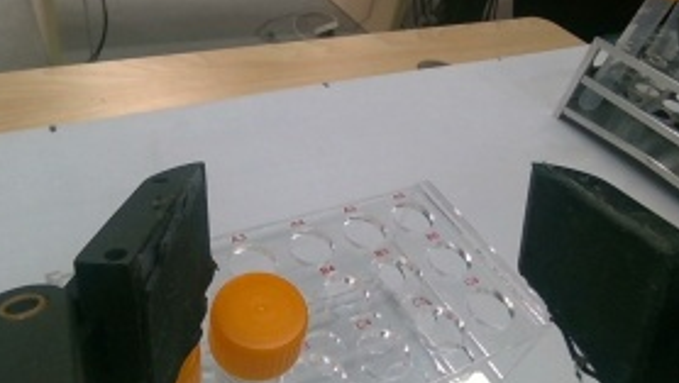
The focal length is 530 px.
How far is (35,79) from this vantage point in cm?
38.0

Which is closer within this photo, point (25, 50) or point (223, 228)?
point (223, 228)

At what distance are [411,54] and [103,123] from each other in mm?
318

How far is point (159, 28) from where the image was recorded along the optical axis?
1.844m

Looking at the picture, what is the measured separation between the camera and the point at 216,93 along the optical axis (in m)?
0.416

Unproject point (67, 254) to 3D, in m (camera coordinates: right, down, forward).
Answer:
(-0.133, 0.031, 0.251)

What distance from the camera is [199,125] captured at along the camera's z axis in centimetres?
34.8

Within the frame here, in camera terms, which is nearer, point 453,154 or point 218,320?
point 218,320

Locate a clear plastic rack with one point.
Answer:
(477, 369)

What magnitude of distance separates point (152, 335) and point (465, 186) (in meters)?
0.312

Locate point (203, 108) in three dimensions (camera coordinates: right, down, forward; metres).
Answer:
(-0.094, -0.057, 0.362)

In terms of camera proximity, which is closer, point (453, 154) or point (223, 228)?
point (223, 228)

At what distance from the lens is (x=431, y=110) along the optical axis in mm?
424

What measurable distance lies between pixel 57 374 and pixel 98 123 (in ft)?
1.010

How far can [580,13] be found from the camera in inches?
51.64

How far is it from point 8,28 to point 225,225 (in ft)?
5.735

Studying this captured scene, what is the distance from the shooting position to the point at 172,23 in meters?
1.881

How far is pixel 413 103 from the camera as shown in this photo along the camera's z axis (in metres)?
0.427
